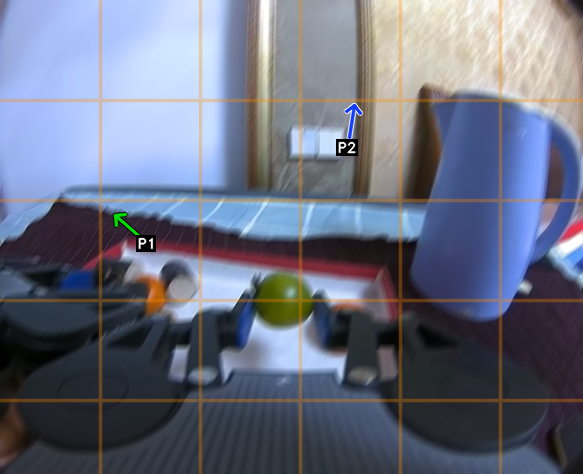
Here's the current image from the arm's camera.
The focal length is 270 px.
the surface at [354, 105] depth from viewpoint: 0.80 m
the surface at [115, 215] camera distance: 0.48 m
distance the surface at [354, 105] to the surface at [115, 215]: 0.76 m
